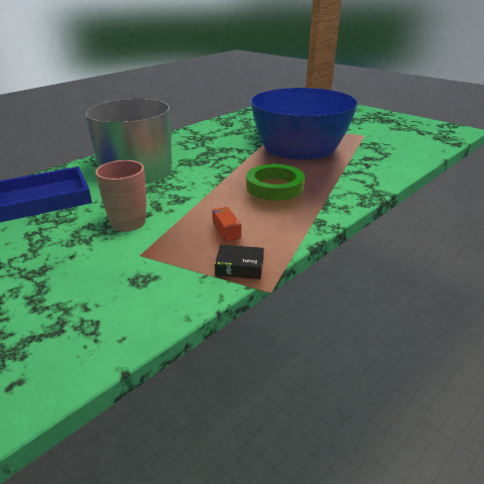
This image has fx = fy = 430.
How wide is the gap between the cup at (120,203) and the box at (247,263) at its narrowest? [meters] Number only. 0.15
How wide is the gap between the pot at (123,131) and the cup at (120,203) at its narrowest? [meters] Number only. 0.10
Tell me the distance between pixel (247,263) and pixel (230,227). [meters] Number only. 0.09
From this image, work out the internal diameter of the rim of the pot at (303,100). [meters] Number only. 0.22
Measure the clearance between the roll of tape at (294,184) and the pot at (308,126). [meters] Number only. 0.08
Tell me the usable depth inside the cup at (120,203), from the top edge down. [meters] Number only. 0.09
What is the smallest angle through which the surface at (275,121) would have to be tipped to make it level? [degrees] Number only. 80
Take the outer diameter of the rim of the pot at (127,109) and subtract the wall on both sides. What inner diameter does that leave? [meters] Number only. 0.15
